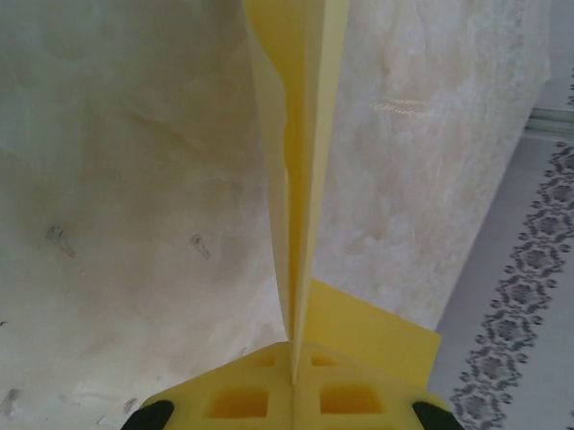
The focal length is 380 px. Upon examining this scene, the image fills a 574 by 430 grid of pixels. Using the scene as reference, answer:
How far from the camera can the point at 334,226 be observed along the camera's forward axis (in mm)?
237

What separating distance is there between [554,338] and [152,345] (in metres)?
0.598

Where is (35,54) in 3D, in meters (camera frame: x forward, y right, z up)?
(0.099, -0.066, 0.042)

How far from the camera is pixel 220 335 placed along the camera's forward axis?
7.32 inches

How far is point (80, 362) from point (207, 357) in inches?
2.48

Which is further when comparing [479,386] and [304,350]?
[479,386]

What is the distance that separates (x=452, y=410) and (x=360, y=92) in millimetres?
539

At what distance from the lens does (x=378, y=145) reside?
24.9cm

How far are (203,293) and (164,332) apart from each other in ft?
0.075

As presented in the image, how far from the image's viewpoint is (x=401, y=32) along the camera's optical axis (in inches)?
8.96

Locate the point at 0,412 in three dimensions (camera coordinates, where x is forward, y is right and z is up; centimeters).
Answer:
(11.8, -9.0, -6.2)

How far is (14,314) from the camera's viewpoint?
0.370 feet

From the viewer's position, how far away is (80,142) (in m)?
0.113

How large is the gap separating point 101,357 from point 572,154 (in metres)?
0.770

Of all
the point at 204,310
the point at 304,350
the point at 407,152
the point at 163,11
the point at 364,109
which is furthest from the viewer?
the point at 407,152

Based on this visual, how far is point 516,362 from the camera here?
1.783 ft

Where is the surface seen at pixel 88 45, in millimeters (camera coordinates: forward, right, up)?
(107, -56, 48)

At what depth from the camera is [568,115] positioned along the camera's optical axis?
22.10 inches

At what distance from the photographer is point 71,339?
12.8 cm

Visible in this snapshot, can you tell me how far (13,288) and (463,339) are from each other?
0.625 m

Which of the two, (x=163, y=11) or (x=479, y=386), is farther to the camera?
(x=479, y=386)

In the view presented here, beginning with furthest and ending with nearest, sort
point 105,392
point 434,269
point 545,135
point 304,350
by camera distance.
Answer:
point 545,135 > point 434,269 > point 105,392 > point 304,350

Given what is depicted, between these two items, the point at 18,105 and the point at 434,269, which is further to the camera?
the point at 434,269
